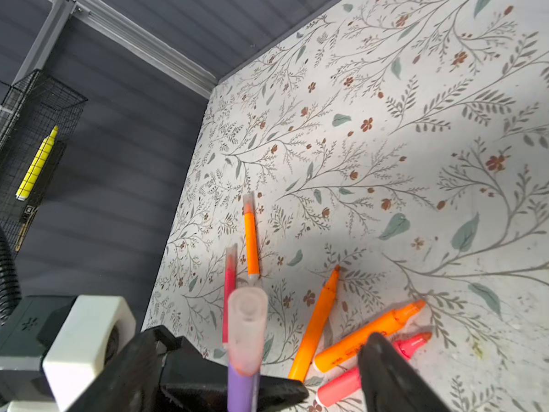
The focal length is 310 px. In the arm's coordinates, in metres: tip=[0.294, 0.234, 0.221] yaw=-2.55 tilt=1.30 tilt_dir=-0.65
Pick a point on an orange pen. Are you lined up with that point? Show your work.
Orange pen: at (392, 320)
Going straight down, the gripper lands at: (497, 393)
Offset right in the picture ≈ -0.052 m
Offset up in the picture ≈ 0.050 m
Picture right, in the arm's axes = (cos(yaw), sin(yaw)) = (cos(-2.55), sin(-2.55)) = (-0.830, -0.558)
Picture up, in the arm's axes = (-sin(yaw), cos(yaw)) = (0.558, -0.830)
Move = offset right * picture right + offset up * picture up = -0.052 * (-0.830, -0.558) + 0.050 * (0.558, -0.830) = (0.071, -0.012) m
New position = tip + move = (0.294, 0.234) + (0.071, -0.012) = (0.365, 0.222) m
Distance to move = sqrt(0.071^2 + (-0.012)^2) = 0.072 m
Lined up (within 0.02 m)? 0.072 >= 0.02, so no
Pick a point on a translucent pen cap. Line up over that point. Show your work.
Translucent pen cap: at (249, 299)
Going straight down, the gripper lands at: (497, 393)
Offset right in the picture ≈ -0.014 m
Offset up in the picture ≈ 0.019 m
Picture right, in the arm's axes = (cos(yaw), sin(yaw)) = (cos(-2.55), sin(-2.55)) = (-0.830, -0.558)
Picture up, in the arm's axes = (-sin(yaw), cos(yaw)) = (0.558, -0.830)
Move = offset right * picture right + offset up * picture up = -0.014 * (-0.830, -0.558) + 0.019 * (0.558, -0.830) = (0.022, -0.008) m
New position = tip + move = (0.294, 0.234) + (0.022, -0.008) = (0.316, 0.226) m
Distance to move = sqrt(0.022^2 + (-0.008)^2) = 0.023 m
Lined up before the move (within 0.02 m)? 0.023 >= 0.02, so no
